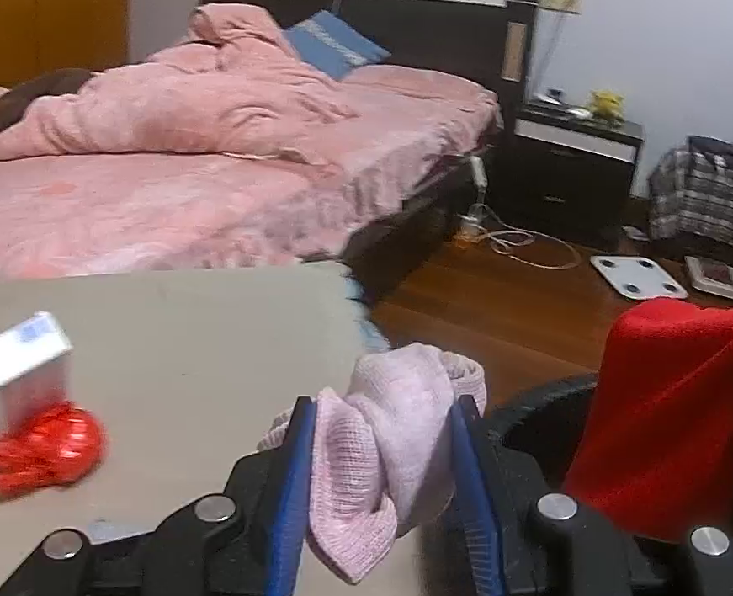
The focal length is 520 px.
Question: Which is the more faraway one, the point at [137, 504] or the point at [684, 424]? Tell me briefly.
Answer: The point at [137, 504].

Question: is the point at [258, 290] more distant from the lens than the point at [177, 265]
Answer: No.

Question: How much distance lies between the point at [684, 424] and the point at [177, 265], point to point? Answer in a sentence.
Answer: It's about 28.9in.

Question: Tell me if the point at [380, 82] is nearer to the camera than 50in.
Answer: No.

